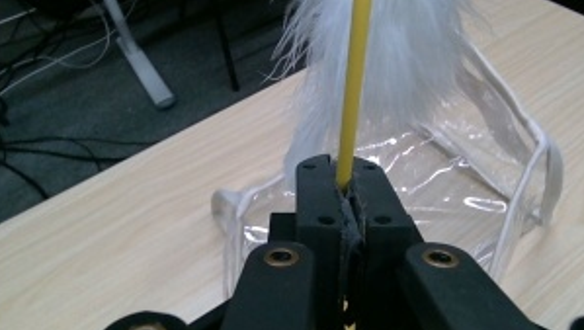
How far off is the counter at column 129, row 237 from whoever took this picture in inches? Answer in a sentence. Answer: The camera is separated from the counter at column 129, row 237 by 17.1 inches.
